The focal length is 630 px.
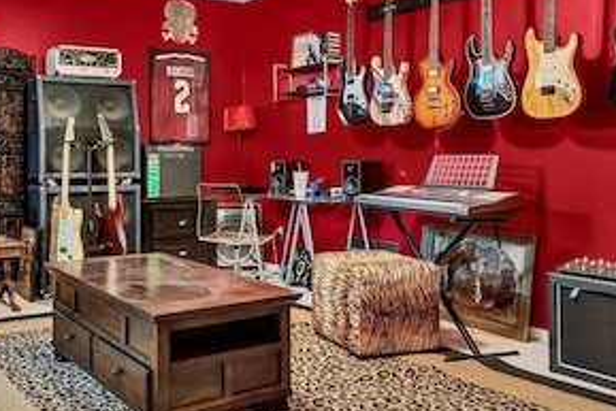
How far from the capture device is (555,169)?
13.4 ft

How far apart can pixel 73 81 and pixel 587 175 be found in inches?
141

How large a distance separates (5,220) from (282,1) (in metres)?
3.21

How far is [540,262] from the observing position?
4169 mm

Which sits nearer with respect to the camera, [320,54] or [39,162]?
[39,162]

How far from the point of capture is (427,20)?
4626 millimetres

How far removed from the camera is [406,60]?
480cm

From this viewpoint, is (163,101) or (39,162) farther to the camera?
(163,101)

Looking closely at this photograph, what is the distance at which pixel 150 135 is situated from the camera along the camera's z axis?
569 centimetres

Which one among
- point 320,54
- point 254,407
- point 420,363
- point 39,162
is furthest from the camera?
point 320,54

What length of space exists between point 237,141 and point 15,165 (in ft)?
7.74

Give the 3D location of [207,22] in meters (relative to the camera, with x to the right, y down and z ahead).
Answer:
(-1.01, -1.82, 6.08)

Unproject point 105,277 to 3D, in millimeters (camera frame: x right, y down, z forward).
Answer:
(-966, 346, 2892)

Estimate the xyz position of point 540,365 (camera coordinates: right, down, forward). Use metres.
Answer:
(1.15, 0.81, 3.66)

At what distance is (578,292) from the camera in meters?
3.46

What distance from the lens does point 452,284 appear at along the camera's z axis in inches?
176

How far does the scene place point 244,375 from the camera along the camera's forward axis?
103 inches

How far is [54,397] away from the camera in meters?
2.69

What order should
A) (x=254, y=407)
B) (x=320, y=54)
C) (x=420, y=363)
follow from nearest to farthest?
1. (x=254, y=407)
2. (x=420, y=363)
3. (x=320, y=54)

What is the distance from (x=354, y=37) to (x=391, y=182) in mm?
1192

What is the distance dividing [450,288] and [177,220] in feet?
7.57

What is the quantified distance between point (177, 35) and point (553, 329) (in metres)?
4.05

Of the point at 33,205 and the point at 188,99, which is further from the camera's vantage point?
the point at 188,99
